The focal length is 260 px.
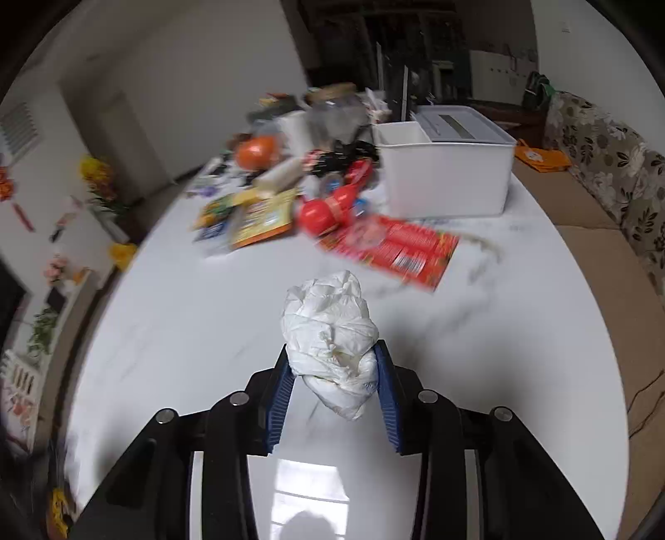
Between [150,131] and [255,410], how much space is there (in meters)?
4.260

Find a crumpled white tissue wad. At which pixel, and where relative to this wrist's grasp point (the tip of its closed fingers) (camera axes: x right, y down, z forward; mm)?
[330, 332], offset (-3, -18, -22)

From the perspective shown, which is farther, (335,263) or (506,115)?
(506,115)

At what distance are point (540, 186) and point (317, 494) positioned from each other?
1.332 metres

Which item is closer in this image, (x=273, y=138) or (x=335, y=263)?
(x=335, y=263)

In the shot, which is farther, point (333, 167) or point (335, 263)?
point (333, 167)

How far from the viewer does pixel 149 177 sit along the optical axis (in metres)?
3.070

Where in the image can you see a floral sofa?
(614, 165)

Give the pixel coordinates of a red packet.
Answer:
(398, 249)

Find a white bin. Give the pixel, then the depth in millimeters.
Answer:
[444, 175], 250 millimeters

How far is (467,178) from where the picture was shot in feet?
0.810

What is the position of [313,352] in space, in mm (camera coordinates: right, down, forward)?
(-9, 26, 103)

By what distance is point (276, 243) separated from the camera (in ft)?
1.139

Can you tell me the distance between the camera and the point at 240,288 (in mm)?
310

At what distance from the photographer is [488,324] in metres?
0.205

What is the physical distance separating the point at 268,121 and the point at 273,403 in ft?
3.038

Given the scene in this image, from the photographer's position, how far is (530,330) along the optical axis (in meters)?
0.187

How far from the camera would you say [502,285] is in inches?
8.84

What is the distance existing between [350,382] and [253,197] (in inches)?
15.69

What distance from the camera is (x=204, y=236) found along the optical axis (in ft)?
1.157

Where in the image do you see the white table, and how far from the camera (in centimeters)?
(166, 332), 29.6 centimeters

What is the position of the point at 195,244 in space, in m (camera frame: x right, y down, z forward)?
(-0.253, -0.080, 0.412)
